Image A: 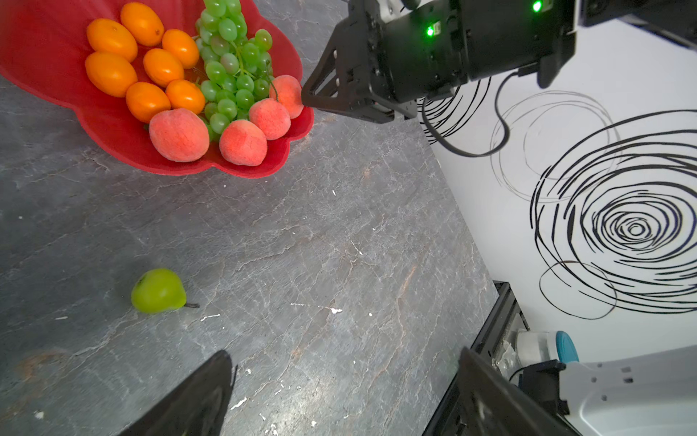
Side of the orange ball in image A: left.
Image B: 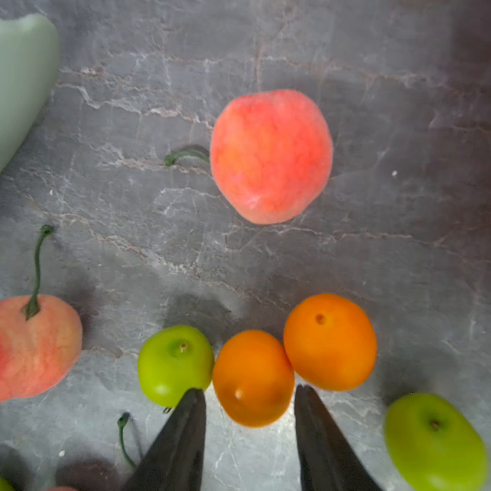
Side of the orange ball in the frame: right.
